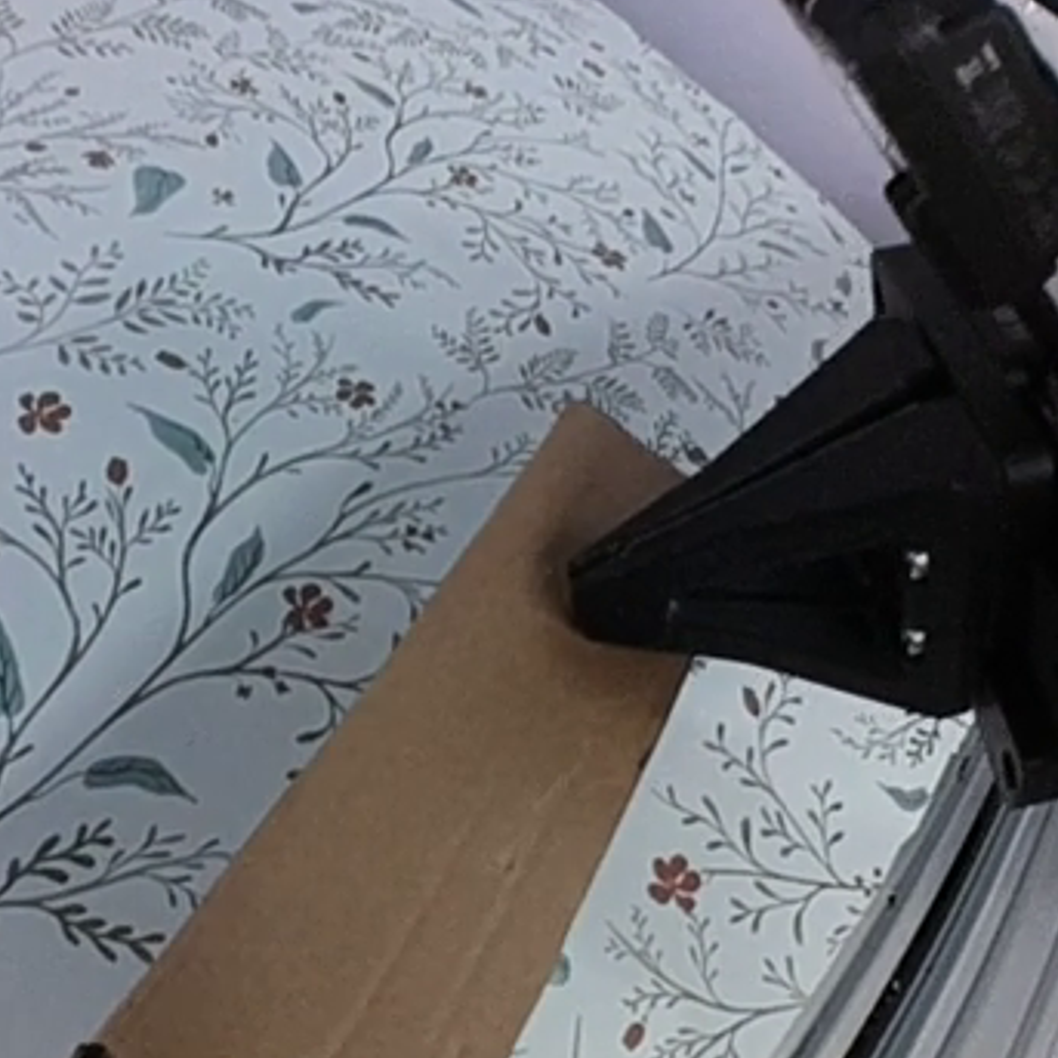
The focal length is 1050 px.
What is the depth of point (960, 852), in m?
0.345
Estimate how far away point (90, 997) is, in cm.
21.2
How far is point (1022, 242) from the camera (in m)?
0.118
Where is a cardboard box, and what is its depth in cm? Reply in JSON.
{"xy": [387, 923], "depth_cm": 15.4}
